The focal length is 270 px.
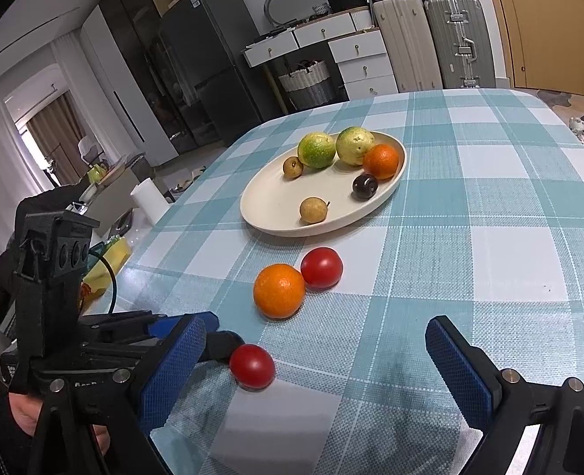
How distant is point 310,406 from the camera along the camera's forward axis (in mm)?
144

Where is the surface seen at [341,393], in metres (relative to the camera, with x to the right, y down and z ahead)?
(0.028, 0.095, 0.143)

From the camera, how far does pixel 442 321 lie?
0.095 meters

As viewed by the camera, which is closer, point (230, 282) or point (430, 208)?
point (430, 208)

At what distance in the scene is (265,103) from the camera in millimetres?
1947

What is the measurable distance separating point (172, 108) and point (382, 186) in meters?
2.779

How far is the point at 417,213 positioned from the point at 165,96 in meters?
2.841

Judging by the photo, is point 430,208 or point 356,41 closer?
point 430,208

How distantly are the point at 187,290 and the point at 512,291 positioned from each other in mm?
306

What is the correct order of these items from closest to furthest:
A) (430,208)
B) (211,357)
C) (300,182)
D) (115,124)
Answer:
(211,357) → (430,208) → (300,182) → (115,124)

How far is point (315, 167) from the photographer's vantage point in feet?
1.095

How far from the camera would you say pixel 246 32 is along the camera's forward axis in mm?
1710

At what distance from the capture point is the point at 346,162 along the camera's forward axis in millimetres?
305

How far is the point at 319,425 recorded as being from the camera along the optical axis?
13.3 cm

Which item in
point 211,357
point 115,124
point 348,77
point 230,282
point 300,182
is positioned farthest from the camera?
point 115,124

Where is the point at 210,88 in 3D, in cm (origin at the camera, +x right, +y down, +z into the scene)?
(-69.2, -121.5, 190.3)

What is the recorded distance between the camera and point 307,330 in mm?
188

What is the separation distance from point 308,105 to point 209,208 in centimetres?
162.2

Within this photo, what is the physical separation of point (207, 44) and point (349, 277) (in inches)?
85.36

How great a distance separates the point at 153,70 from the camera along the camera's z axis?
2.039 m

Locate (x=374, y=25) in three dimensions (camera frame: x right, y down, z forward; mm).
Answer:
(461, -1288, 1197)

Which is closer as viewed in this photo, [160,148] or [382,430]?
[382,430]

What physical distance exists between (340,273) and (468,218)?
0.403 ft
